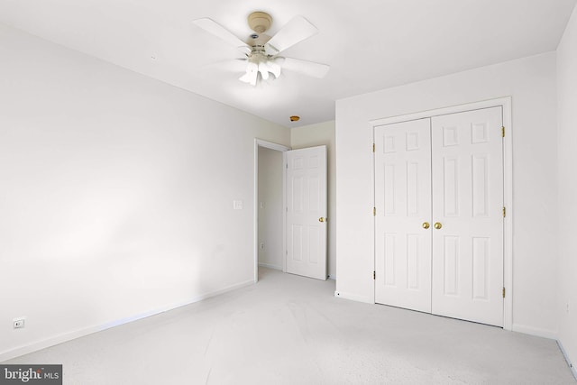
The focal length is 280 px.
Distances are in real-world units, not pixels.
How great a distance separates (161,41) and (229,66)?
58cm

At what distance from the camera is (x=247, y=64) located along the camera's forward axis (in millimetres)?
2492

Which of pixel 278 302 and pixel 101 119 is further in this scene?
pixel 278 302

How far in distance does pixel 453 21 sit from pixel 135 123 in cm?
295

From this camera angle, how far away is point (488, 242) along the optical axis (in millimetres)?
2752

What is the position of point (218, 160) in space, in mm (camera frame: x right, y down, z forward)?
(-929, -432, 3764)

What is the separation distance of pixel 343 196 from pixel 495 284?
5.83 feet

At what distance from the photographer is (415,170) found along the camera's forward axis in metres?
3.16

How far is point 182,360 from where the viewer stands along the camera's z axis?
212 cm

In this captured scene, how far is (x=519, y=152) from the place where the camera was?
2.61 m

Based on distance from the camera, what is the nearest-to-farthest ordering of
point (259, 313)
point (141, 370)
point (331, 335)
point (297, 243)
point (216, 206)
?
point (141, 370)
point (331, 335)
point (259, 313)
point (216, 206)
point (297, 243)

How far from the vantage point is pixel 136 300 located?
2895 mm

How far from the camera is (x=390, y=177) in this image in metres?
3.31

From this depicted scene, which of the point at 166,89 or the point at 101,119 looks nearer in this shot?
the point at 101,119

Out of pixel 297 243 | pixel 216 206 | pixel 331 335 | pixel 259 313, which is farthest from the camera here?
pixel 297 243

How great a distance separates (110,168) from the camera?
271cm

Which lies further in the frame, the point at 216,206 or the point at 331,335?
the point at 216,206

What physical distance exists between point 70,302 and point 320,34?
307 centimetres

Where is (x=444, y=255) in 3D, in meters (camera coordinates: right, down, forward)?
(1.64, 0.66, 2.98)

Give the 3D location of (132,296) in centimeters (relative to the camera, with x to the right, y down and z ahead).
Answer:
(-157, 105, 287)

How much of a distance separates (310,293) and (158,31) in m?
3.28

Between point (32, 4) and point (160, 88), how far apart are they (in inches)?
49.6

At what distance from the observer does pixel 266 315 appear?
299 centimetres
